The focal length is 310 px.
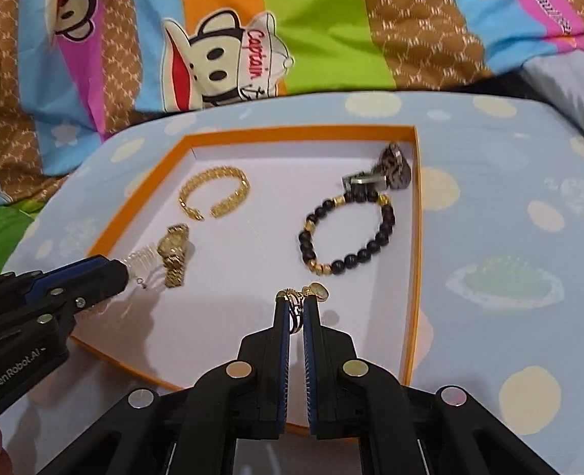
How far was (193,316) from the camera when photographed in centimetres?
17.7

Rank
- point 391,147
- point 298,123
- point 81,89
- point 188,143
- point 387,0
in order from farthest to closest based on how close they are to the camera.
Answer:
1. point 81,89
2. point 387,0
3. point 298,123
4. point 188,143
5. point 391,147

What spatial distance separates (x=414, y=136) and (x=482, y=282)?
116 mm

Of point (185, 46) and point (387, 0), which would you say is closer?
point (387, 0)

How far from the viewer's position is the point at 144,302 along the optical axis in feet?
0.62

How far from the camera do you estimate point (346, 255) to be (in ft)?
0.60

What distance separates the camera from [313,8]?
1.201 ft

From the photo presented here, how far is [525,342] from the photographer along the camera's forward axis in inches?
4.72

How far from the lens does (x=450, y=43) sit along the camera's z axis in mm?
309

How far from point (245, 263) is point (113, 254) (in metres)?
0.10

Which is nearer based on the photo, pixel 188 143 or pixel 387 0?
pixel 188 143

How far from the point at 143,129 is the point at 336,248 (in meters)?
0.36

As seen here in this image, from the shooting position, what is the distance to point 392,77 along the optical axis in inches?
14.76

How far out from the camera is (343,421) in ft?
0.21

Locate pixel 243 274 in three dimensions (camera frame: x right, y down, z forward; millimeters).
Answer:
(-30, 23, 191)

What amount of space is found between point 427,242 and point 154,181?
0.709ft

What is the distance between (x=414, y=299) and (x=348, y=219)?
8.2cm

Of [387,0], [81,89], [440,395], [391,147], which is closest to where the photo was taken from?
[440,395]

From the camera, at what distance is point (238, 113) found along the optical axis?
1.156ft

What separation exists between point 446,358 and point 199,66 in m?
0.47

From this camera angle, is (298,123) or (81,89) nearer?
(298,123)

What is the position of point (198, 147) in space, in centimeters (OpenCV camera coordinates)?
(-8.9, -8.5, 28.2)

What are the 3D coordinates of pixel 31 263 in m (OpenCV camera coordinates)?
(-0.285, 0.031, 0.257)
